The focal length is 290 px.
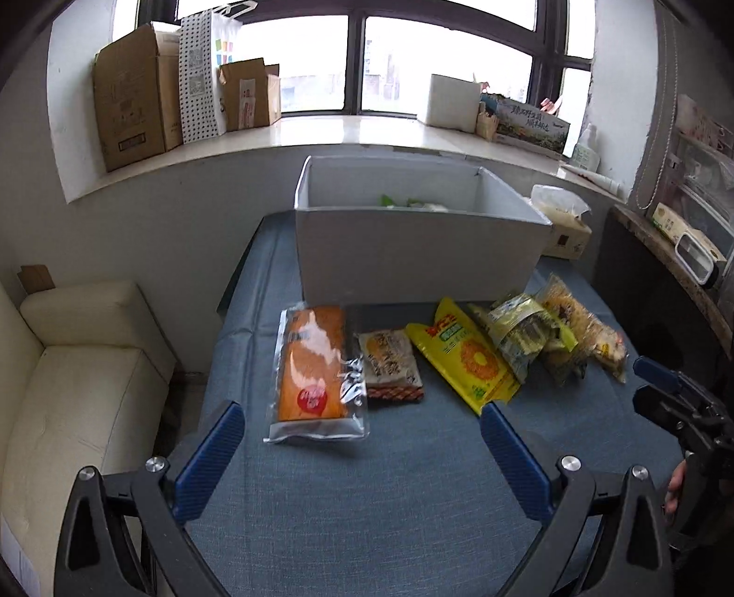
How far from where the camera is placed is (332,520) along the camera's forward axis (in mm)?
160

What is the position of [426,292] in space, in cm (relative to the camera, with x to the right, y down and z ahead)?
(6.9, -0.7, 32.8)

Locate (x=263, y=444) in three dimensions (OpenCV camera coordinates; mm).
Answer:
(-84, 117, 201)

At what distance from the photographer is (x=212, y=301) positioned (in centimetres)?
63.2

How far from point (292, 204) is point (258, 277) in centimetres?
21.2

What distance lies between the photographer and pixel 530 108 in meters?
0.63

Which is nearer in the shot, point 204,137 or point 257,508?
point 257,508

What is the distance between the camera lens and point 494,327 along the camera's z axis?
0.872 feet

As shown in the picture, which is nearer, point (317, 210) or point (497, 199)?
point (317, 210)

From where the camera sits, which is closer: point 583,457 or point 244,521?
point 244,521

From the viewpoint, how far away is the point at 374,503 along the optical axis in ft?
0.57

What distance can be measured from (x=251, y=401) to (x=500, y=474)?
226 millimetres

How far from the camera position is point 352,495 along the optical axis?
0.579ft

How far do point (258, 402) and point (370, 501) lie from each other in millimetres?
128

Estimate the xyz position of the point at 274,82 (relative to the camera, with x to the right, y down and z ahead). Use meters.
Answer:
(-0.267, -0.644, 0.636)

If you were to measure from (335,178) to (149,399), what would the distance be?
710mm

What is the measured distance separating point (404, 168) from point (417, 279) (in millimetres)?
215

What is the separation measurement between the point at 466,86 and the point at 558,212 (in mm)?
533

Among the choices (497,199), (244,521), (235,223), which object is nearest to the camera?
(244,521)

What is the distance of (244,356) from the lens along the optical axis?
0.871ft

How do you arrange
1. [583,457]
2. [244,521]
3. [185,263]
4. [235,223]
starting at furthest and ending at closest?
[185,263], [235,223], [583,457], [244,521]

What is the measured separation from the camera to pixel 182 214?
477 millimetres

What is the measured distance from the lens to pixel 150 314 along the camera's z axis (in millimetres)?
620
